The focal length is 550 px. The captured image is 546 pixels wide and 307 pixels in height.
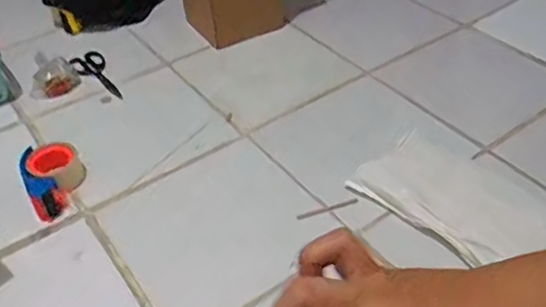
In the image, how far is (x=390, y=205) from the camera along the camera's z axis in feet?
2.785

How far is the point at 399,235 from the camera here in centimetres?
83.3

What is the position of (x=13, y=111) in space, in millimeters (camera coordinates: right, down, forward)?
(-514, -83, 1112)

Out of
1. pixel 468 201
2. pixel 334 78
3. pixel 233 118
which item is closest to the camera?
pixel 468 201

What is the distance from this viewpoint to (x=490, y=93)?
1171 millimetres

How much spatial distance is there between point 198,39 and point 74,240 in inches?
25.66

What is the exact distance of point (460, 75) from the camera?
118.2cm

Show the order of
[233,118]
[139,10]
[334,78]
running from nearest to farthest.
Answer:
1. [233,118]
2. [334,78]
3. [139,10]

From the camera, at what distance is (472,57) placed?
3.781 feet

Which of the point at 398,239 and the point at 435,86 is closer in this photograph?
the point at 398,239

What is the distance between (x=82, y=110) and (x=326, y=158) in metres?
0.502

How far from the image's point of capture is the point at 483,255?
754mm

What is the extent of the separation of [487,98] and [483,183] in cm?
42.4

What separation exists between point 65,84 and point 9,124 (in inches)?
5.41

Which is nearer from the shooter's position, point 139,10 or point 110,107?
point 110,107

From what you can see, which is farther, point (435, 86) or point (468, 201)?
point (435, 86)

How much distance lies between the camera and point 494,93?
1.166 meters

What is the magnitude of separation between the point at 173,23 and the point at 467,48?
684 mm

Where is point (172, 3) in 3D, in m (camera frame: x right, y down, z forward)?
(-0.235, -0.354, 1.315)

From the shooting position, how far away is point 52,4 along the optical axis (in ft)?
4.518

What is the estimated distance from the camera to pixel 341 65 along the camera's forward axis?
118.3cm

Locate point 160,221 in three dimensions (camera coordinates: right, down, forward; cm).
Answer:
(-18.0, 10.9, 88.3)

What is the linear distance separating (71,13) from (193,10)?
31.2 cm
